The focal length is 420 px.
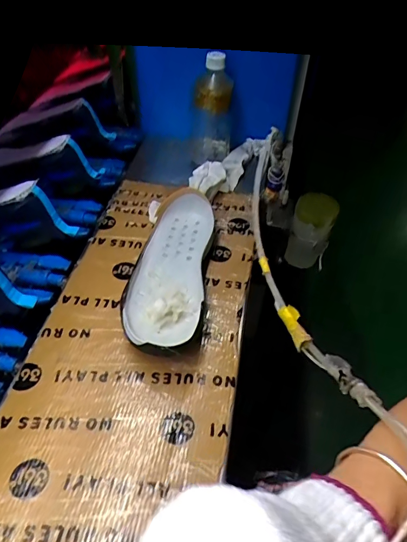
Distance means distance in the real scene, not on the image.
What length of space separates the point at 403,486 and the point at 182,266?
36.1cm

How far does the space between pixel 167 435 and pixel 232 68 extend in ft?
2.035

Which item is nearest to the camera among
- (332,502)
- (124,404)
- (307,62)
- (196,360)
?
(332,502)

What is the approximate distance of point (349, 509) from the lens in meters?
0.218

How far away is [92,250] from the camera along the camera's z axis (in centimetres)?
59.2

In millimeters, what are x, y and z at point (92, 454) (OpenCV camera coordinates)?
(-105, 173, 396)

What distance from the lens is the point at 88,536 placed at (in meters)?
0.347

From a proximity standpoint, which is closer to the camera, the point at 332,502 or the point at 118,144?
the point at 332,502

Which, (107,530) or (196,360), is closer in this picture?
(107,530)

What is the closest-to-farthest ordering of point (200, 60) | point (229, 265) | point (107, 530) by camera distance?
point (107, 530) → point (229, 265) → point (200, 60)

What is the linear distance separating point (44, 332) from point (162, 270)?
16.0 cm

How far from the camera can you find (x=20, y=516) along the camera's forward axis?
0.357 meters

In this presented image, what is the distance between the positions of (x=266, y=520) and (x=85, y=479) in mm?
275

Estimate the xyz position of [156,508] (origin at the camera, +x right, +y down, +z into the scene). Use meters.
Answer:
(-0.041, 0.206, 0.363)

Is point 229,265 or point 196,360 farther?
point 229,265

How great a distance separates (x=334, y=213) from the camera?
2.459 ft

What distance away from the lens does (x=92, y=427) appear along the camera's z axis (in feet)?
1.363

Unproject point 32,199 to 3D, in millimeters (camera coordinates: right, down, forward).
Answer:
(-241, -101, 588)

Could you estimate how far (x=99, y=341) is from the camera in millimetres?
485

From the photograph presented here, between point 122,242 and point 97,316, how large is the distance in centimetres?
13.5

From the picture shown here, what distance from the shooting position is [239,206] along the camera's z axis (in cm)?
67.0

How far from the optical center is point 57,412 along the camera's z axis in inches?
16.72

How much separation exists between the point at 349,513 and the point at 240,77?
2.295 ft
